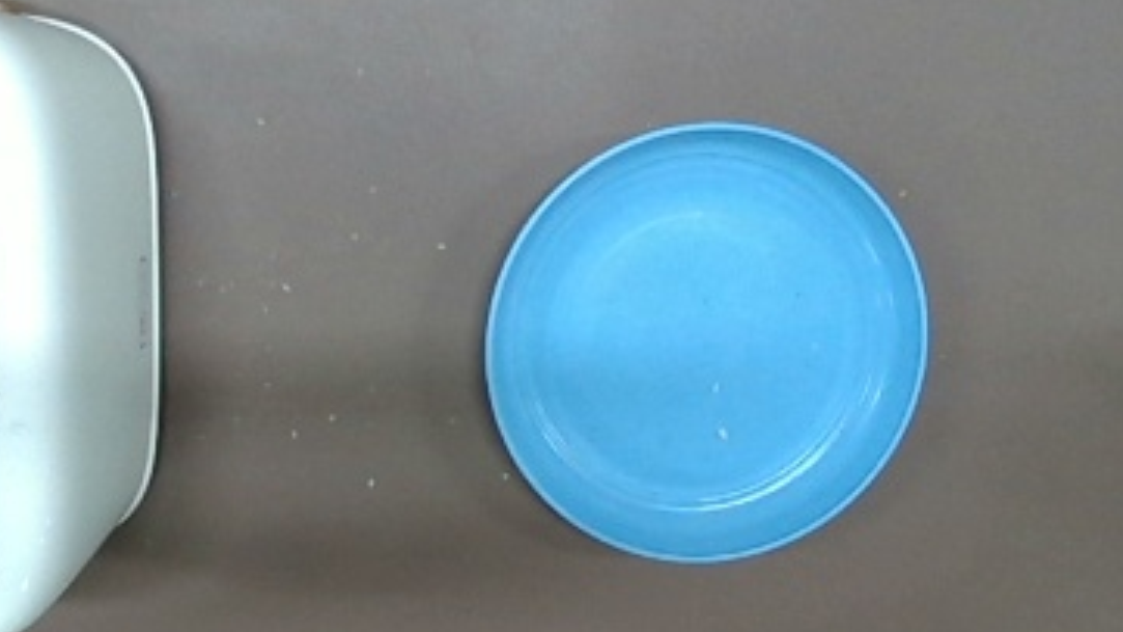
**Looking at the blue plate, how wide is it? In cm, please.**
19.8 cm.

